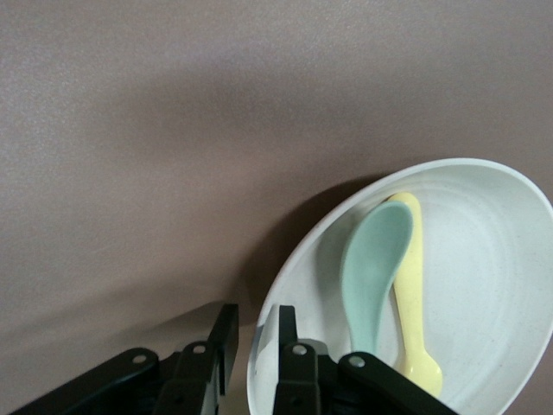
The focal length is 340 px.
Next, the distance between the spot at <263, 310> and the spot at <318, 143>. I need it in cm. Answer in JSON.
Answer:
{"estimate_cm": 8.1}
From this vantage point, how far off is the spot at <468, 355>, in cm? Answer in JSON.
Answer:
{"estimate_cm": 21.0}
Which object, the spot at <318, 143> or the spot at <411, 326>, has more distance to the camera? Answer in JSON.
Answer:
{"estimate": "spot at <411, 326>"}
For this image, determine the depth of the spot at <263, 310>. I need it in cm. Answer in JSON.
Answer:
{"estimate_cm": 14.9}
